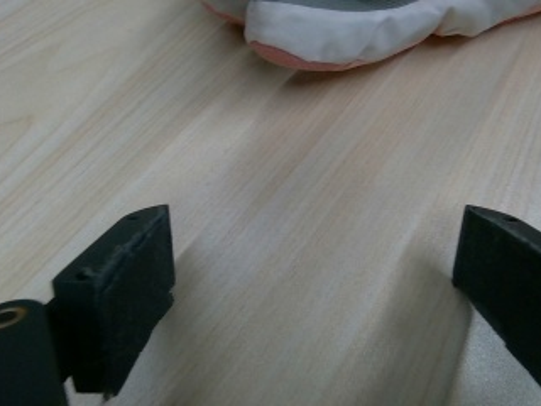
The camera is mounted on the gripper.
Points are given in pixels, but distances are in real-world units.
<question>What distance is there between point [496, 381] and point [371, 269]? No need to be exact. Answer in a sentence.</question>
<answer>My estimate is 42mm.</answer>
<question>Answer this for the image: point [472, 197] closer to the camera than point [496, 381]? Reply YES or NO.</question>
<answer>NO</answer>
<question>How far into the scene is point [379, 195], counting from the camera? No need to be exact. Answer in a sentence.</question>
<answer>Point [379, 195] sits about 117mm away.</answer>
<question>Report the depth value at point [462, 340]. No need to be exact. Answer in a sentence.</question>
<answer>I'd say 97mm.</answer>
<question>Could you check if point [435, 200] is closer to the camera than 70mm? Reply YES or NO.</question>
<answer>NO</answer>
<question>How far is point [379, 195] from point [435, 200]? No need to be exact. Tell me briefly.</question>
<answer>Just about 18mm.</answer>
